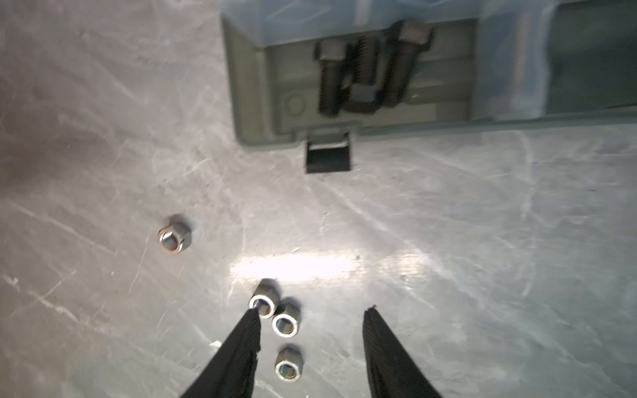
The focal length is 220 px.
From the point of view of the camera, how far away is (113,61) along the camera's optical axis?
186 millimetres

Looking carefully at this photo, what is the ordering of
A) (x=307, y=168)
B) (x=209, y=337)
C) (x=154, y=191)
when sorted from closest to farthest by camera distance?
(x=307, y=168)
(x=154, y=191)
(x=209, y=337)

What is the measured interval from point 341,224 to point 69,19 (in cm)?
27.5

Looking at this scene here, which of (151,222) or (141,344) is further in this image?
(141,344)

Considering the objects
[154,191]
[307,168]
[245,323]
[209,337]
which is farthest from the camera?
[209,337]

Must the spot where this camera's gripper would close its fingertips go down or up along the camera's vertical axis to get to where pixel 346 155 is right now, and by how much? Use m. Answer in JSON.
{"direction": "up", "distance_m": 0.072}

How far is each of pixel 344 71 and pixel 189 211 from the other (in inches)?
6.69

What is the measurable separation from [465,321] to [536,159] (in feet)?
0.422

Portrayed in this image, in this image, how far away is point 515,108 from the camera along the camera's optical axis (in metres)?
0.107

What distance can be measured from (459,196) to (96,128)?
1.021ft

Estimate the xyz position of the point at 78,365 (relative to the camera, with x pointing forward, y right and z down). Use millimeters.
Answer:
(271, -285, 195)

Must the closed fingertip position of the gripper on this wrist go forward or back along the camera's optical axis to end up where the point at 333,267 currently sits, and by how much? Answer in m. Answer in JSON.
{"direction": "forward", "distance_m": 0.098}

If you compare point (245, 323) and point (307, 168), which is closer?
point (245, 323)

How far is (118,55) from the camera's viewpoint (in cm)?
18.4

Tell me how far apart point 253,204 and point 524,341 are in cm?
24.6

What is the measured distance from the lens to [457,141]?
6.26 inches

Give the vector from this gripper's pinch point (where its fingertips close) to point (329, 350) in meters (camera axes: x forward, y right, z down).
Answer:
(0.116, 0.016, 0.087)

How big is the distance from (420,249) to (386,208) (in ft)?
0.138

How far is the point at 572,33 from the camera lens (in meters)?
0.135

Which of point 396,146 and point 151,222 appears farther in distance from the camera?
point 151,222

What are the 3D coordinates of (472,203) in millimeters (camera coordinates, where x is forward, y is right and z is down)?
(166, 119, 6)

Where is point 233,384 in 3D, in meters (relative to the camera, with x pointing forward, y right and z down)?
(0.066, -0.023, 0.053)

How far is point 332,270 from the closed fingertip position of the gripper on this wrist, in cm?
10.1

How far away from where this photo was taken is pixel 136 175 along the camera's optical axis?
0.205 m

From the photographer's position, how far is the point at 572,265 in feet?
0.539

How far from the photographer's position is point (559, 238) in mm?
162

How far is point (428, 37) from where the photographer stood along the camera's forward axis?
12.8 centimetres
